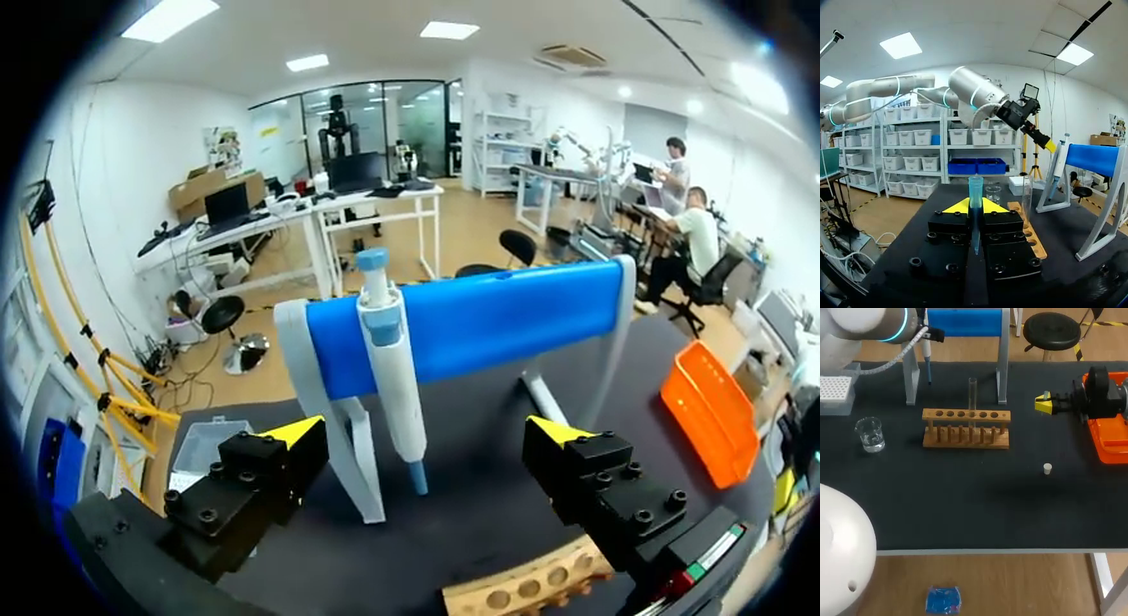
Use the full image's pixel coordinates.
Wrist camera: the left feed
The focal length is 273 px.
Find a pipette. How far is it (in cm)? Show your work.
Position in the image: (387, 373)
Edge pixels: (374, 376), (414, 369)
Apparent size = √((414 - 374)² + (376 - 369)²) = 41 px
True size ≈ 2.3 cm
Distance from the camera = focal length × true size / apparent size = 273 × 2.3 / 41 = 15.3 cm
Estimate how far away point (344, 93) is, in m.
3.71
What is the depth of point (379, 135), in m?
4.44
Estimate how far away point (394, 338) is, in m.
0.14
